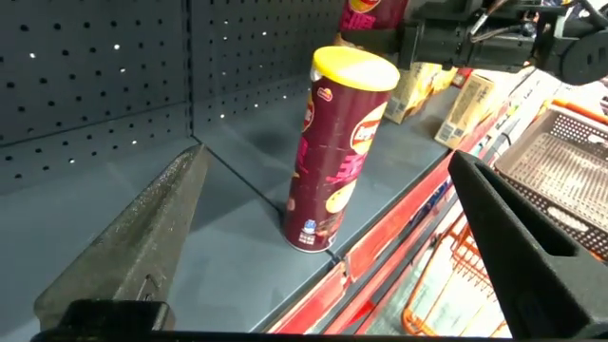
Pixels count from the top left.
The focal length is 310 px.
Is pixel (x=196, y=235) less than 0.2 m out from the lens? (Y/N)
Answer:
N
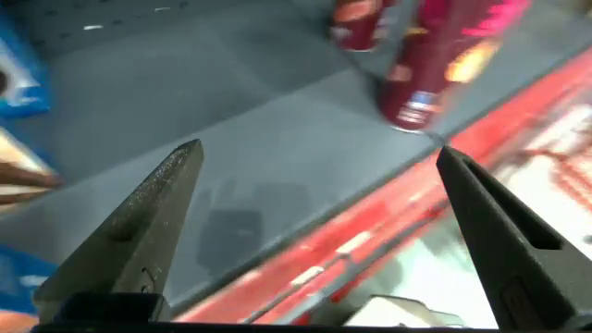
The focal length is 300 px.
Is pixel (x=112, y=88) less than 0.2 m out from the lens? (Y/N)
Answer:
N
